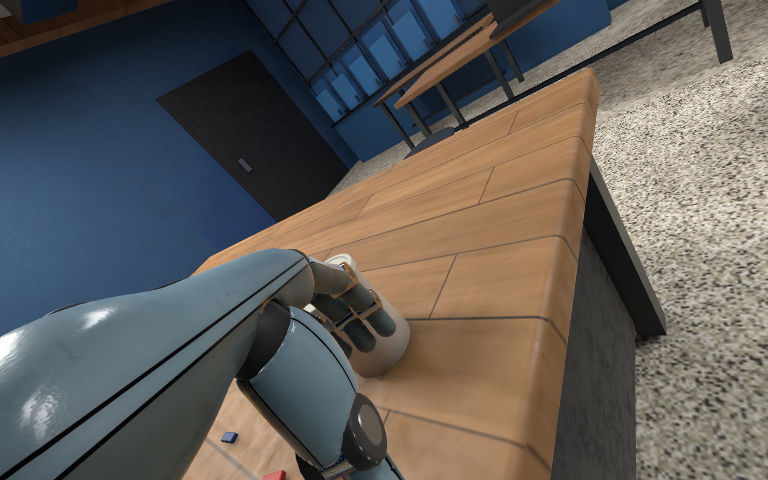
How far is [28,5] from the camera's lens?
8.624ft

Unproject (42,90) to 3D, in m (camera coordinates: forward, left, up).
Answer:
(3.515, 3.594, 1.573)

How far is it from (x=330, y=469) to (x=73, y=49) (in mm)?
5508

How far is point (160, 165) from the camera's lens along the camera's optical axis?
4127 millimetres

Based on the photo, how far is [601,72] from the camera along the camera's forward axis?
2.567 metres

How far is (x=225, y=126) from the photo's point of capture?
15.602ft

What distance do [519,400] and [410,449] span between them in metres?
0.113

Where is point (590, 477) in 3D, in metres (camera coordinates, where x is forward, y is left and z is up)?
(0.604, -0.373, -0.429)

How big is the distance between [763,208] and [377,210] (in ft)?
4.123

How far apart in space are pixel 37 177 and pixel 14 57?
127.1 cm

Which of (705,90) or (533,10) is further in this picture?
(533,10)

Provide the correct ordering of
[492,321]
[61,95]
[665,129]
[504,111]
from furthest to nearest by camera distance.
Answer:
[61,95] → [665,129] → [504,111] → [492,321]

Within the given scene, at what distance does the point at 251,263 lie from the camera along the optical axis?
0.375ft

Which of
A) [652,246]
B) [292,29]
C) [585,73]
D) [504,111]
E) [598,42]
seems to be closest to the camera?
[585,73]

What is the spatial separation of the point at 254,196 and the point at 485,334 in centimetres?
496.8

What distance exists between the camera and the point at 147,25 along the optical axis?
432.7 centimetres

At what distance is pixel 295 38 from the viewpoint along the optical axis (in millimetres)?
4918

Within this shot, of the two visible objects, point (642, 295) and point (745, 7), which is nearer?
point (642, 295)

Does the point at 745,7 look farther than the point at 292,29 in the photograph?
No

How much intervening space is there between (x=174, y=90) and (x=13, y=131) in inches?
65.73

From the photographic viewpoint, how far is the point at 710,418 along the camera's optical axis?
799 mm

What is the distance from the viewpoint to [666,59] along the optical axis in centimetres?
211.5

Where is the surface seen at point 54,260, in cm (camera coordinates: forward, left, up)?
(333.6, 329.1, -20.5)
